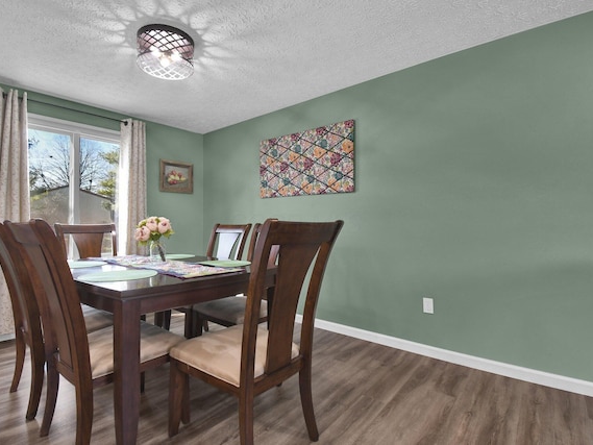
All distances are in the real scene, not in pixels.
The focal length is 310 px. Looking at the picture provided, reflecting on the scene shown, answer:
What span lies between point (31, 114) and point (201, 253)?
236 cm

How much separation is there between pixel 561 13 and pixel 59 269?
3012 millimetres

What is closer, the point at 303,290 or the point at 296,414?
the point at 296,414

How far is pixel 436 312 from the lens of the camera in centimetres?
243

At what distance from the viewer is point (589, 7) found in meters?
1.89

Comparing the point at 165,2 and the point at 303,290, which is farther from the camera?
the point at 303,290

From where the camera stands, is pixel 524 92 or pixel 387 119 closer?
pixel 524 92

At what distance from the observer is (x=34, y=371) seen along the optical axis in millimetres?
1549

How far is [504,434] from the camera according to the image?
152cm

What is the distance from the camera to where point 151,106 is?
3429 millimetres

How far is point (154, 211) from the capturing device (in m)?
3.93

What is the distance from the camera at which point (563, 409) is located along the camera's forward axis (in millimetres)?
1732

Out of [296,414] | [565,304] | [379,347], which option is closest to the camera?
[296,414]

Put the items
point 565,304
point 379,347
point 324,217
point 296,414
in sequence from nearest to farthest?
point 296,414
point 565,304
point 379,347
point 324,217

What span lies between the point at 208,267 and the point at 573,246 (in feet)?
7.28

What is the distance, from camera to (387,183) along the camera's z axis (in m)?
2.72

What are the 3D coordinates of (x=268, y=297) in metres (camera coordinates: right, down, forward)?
(-0.17, 0.44, 1.85)

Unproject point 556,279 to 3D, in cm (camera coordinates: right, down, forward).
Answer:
(164, 36, 198)

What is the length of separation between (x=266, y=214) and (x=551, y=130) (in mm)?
2627

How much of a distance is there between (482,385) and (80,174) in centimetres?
410

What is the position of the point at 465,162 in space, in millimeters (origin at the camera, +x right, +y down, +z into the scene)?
(1250, -448, 2323)

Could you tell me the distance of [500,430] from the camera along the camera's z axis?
5.07ft

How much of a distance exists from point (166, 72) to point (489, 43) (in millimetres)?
2341
